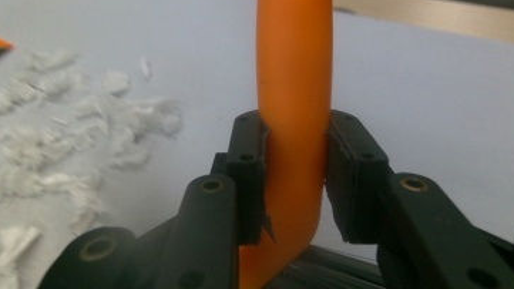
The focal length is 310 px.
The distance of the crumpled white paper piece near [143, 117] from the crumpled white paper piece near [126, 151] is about 3 cm.
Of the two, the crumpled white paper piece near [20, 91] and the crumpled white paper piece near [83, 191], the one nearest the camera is the crumpled white paper piece near [83, 191].
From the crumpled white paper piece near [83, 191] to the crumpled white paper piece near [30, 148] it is 6 cm.
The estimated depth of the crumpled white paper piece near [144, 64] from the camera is 29 cm.
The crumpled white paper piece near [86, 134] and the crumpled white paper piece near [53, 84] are 8 cm apart.
